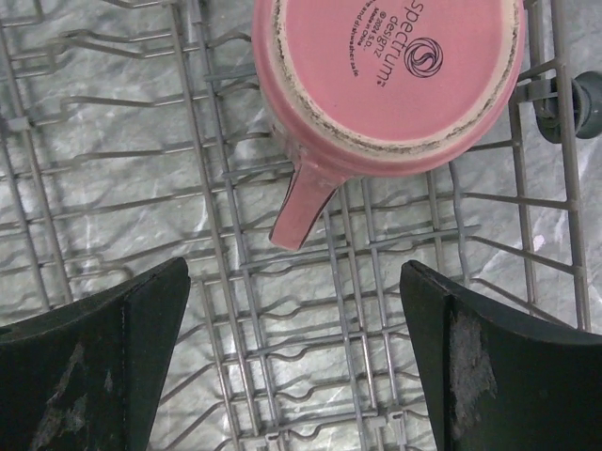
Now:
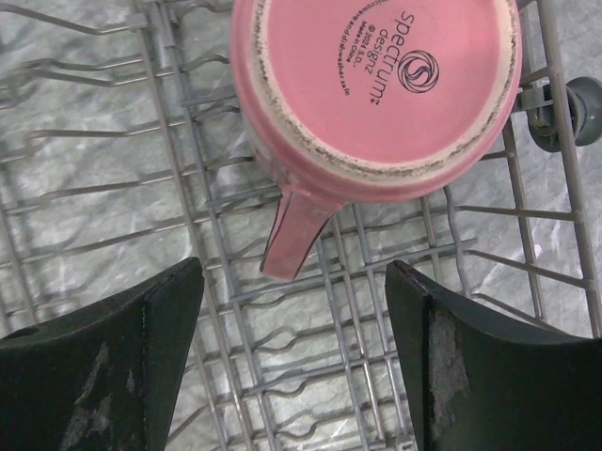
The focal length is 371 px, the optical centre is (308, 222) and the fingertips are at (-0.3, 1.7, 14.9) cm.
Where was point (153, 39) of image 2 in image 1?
[182, 15]
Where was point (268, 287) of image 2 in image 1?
[277, 257]
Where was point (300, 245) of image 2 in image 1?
[307, 214]
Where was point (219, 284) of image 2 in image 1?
[231, 251]
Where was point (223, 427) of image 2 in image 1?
[227, 384]
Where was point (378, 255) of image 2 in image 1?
[383, 234]
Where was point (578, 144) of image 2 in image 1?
[580, 136]
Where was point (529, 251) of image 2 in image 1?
[526, 238]
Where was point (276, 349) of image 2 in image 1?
[280, 316]
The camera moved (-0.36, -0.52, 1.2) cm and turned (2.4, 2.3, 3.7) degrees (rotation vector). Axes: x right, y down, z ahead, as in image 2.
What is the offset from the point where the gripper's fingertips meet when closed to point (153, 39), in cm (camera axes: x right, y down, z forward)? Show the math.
Match in image 1: (182, 15)
Lens distortion: small
Without the rotation = (182, 15) rotated by (-2.4, -2.3, -3.7) degrees = (156, 41)
Shift in x = 156 - 153 = 3 px, too small to triangulate
Depth ≈ 21.3 cm
Right of the camera = (x - centre x) × depth / focal length = (153 - 308) × 21.3 / 371 = -8.9 cm
Down from the camera = (y - centre y) × depth / focal length = (39 - 222) × 21.3 / 371 = -10.5 cm
Offset = (right, down, depth) - fingertips = (-8.9, -10.5, 21.3) - (-0.3, 1.7, 14.9) = (-8.6, -12.2, 6.4) cm
If I closed now, would that point be between the fingertips? no
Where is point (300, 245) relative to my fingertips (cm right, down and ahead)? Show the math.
Match in image 1: (307, 214)
Lens distortion: small
Without the rotation = (307, 214) rotated by (-2.4, -2.3, -3.7) degrees = (292, 230)
Shift in y = 230 - 245 = -15 px
Pixels from centre = 230 - 222 = 8 px
Depth = (focal length × move down - pixels from centre × move ahead) / shift = (371 × (-0.52) - 8 × 1.2) / (-15) = (-192.92 - 9.6) / (-15) = -202.52 / (-15) = 13.5 cm
Right of the camera = (x - centre x) × depth / focal length = (300 - 308) × 13.5 / 371 = -0.3 cm
Down from the camera = (y - centre y) × depth / focal length = (245 - 222) × 13.5 / 371 = 0.8 cm
Offset = (right, down, depth) - fingertips = (-0.3, 0.8, 13.5) - (-0.3, 1.7, 14.9) = (0.0, -0.9, -1.4) cm
If I closed now, would that point be between the fingertips? maybe
